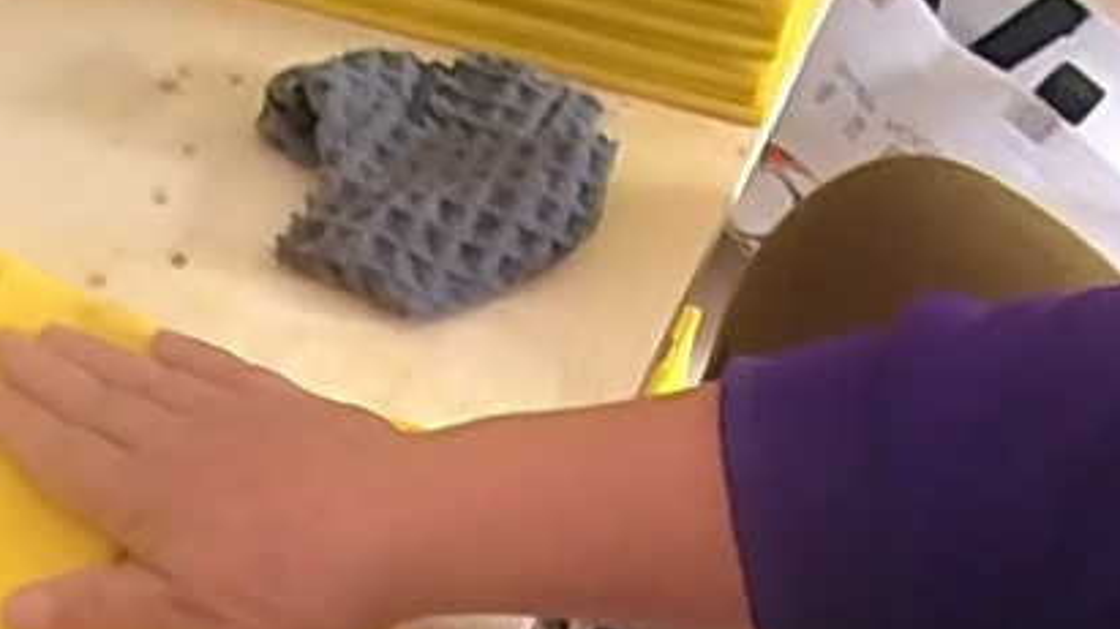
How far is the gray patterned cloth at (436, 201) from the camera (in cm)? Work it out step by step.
Opposite edges: (260, 136), (612, 136)
Actual span ~ 12.3 cm
Apparent span = 612 - 260 = 352 px
Focal length ~ 1550 px
Distance = focal length * actual span / apparent span = 1550 * 12.3 / 352 = 54.2 cm
